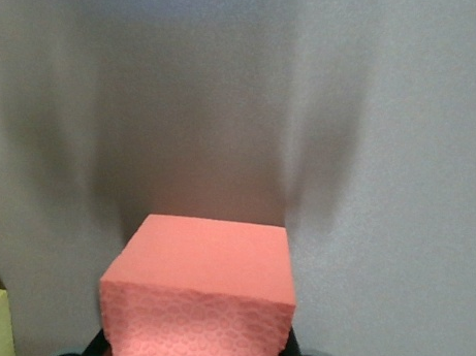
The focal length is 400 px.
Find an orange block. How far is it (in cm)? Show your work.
Position in the image: (198, 301)
Opposite edges: (103, 324), (290, 324)
Size in the image = 290 - 103 = 187 px
Actual size ~ 5.7 cm
Depth = focal length * actual size / size in the image = 400 * 5.7 / 187 = 12.2 cm
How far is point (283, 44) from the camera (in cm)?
14.9
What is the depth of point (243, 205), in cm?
17.1
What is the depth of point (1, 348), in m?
0.194
